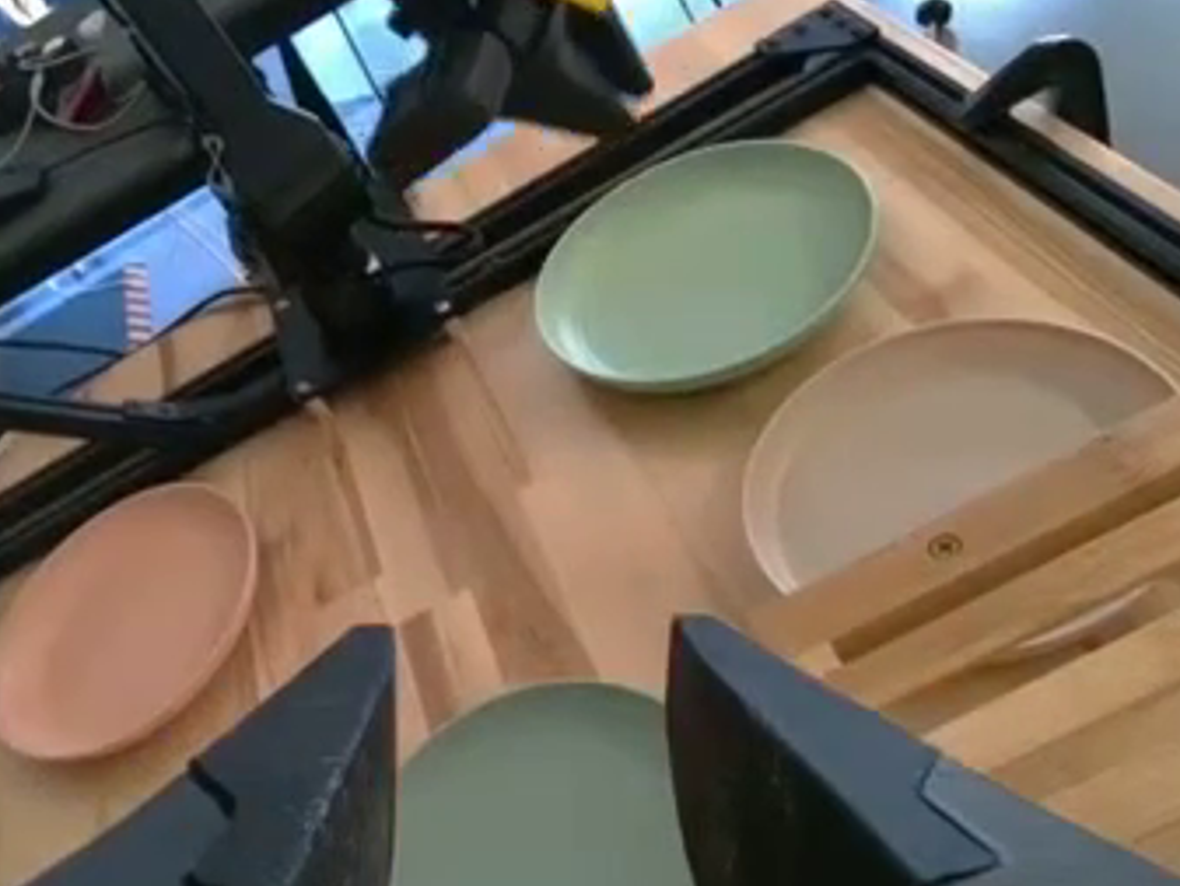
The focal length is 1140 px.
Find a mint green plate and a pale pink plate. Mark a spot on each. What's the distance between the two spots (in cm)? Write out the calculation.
Mint green plate: pixel (709, 264), depth ≈ 68.1 cm
Pale pink plate: pixel (127, 614), depth ≈ 72.4 cm
Difference in the image plane ≈ 42.0 cm
Depth difference = 72.4 − 68.1 = 4.3 cm
Total distance = √(difference in the image plane² + depth difference²) = √(42.0² + 4.3²) = 42.2 cm
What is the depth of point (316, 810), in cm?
6.8
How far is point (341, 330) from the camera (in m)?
0.755
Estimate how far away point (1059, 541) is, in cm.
29.7
